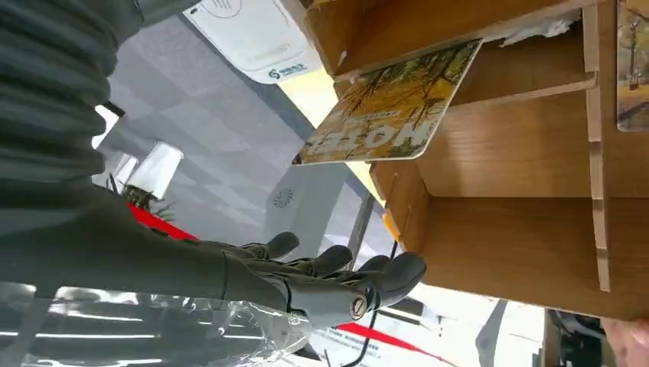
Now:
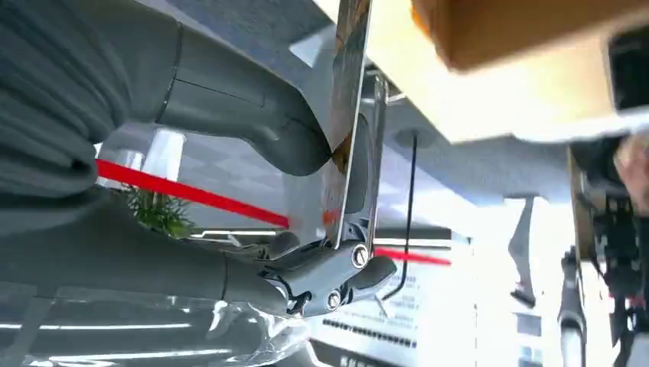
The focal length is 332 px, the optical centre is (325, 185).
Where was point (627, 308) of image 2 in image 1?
out of view
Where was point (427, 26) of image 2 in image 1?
[398, 235]
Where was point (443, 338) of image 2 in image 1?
out of view
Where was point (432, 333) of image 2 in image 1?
out of view
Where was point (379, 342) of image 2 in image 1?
out of view
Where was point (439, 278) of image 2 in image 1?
[401, 353]
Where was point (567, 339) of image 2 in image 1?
out of view
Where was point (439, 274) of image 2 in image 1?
[402, 349]
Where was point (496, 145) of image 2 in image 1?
hidden
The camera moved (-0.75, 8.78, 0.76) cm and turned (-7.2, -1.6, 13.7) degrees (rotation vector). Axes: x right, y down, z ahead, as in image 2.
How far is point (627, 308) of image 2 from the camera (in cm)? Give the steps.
Match in image 1: out of view, so can't triangulate
Depth ≈ 145.2 cm
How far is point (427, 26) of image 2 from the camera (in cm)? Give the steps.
Match in image 1: (398, 235)
Lens distortion: small
Corrected for the turn = (398, 235) rotated by (7.2, 1.6, -13.7) degrees = (412, 174)
Disparity in y = 174 − 26 = 148 px
Pixels from centre = 174 − 185 = -11 px
Depth = (focal length × move down − pixels from centre × move ahead) ÷ disparity = (332 × 8.78 − (-11) × 0.76) ÷ 148 = (2914.96 − (-8.36)) ÷ 148 = 2923.32 ÷ 148 = 19.8 cm
